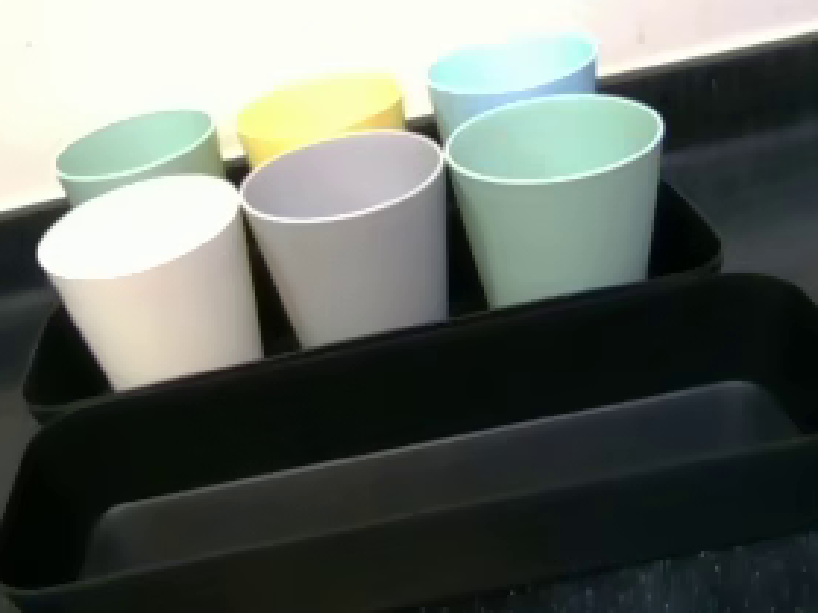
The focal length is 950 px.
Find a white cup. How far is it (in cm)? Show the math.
Position in the image: (148, 277)
Opposite edges: (63, 301), (246, 259)
Size in the image = √((246 − 63)² + (301 − 259)²) = 188 px
True size ≈ 7.2 cm
Depth = focal length × true size / size in the image = 950 × 7.2 / 188 = 36.4 cm
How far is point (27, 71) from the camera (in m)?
0.54
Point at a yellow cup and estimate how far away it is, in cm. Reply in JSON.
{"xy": [323, 107], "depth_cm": 49.1}
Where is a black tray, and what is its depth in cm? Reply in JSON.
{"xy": [681, 397], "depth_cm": 36.2}
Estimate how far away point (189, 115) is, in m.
0.49
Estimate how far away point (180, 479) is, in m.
0.37
